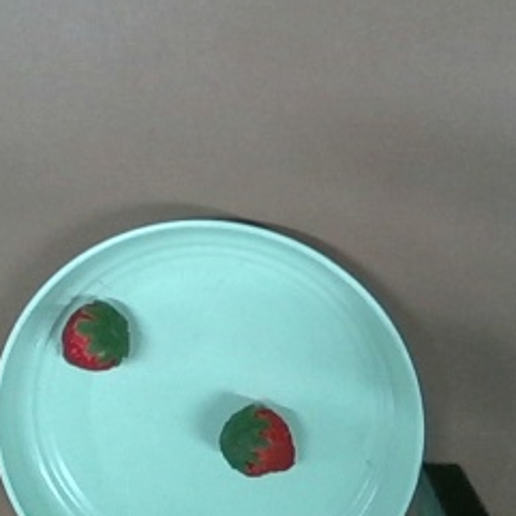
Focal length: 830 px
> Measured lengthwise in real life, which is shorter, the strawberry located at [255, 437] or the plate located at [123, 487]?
The strawberry
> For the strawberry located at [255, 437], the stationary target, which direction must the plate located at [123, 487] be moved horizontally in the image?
Right
